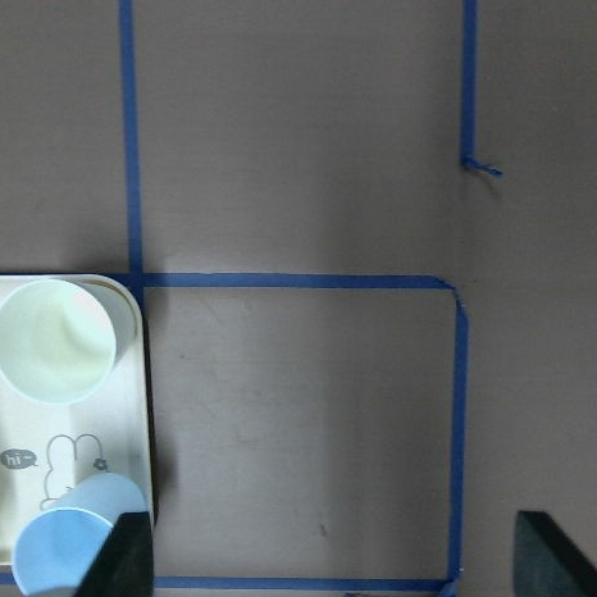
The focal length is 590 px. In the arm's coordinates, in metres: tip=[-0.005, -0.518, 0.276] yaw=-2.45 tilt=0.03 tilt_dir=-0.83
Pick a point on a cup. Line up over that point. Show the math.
Cup: at (57, 545)
Spot straight below the gripper: (313, 355)
Offset right in the picture ≈ -0.184 m
Offset up in the picture ≈ -0.127 m
Picture right, in the arm's axes = (cos(yaw), sin(yaw)) = (cos(-2.45), sin(-2.45)) = (-0.770, -0.638)
Picture up, in the arm's axes = (-sin(yaw), cos(yaw)) = (0.638, -0.770)
Move = offset right × picture right + offset up × picture up = -0.184 × (-0.770, -0.638) + (-0.127) × (0.638, -0.770) = (0.061, 0.215) m
New position = tip + move = (-0.005, -0.518) + (0.061, 0.215) = (0.056, -0.303) m
Distance to move = √(0.061² + 0.215²) = 0.223 m
Already lined up (within 0.02 m)? 0.223 ≥ 0.02, so no
